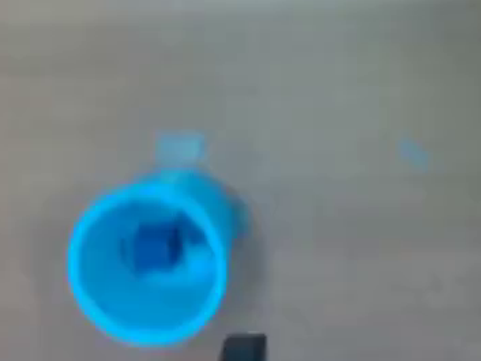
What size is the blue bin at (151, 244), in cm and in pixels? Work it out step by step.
Physical size ≈ 11.1 cm
Opposite edges: (131, 343), (169, 167)
Size in the image = √((169 − 131)² + (343 − 167)²) = 180 px
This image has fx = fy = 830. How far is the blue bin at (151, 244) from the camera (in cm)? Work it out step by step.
Distance from the camera = focal length × physical size / size in the image = 830 × 11.1 / 180 = 51.2 cm
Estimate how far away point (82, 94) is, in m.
0.563
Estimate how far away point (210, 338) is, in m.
0.596
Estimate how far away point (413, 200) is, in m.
0.564
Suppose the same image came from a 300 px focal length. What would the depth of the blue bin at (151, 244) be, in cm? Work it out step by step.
Distance from the camera = focal length × physical size / size in the image = 300 × 11.1 / 180 = 18.5 cm
